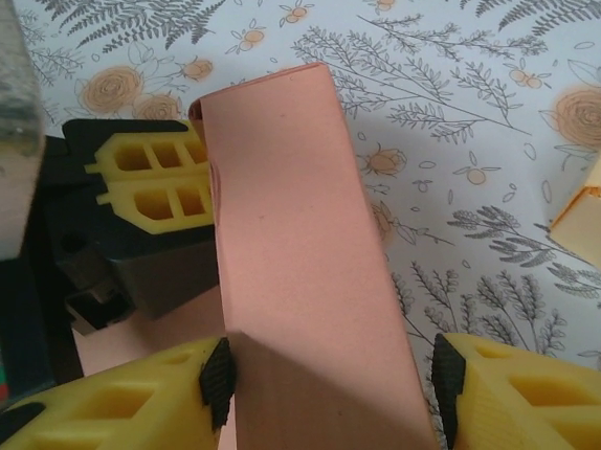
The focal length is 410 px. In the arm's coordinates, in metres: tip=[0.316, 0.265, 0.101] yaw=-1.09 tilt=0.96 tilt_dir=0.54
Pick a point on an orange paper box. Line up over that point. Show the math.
Orange paper box: at (329, 376)
Where the gripper would land: (333, 354)
Error right in the picture: about -0.001 m
Error up in the picture: about -0.005 m
Picture right, in the arm's axes = (cos(yaw), sin(yaw)) = (cos(-1.09), sin(-1.09)) = (0.462, -0.887)
Picture up, in the arm's axes = (-sin(yaw), cos(yaw)) = (0.887, 0.462)
Move = error right * picture right + error up * picture up = -0.001 * (0.462, -0.887) + (-0.005) * (0.887, 0.462) = (-0.005, -0.001) m
Goal = tip + move = (0.316, 0.265) + (-0.005, -0.001) = (0.311, 0.264) m
Distance to move = sqrt((-0.005)^2 + (-0.001)^2) = 0.005 m
Already lined up (within 0.02 m)? 0.005 < 0.02, so yes
